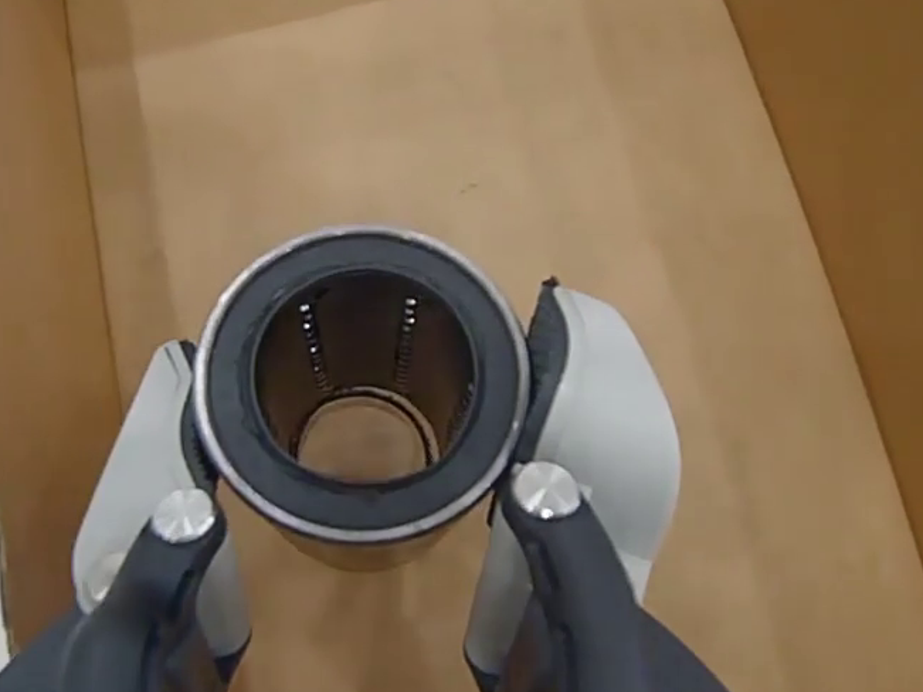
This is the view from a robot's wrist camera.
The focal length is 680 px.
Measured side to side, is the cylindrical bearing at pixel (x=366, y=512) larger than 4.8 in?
No
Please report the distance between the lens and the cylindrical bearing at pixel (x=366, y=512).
4.0 in.
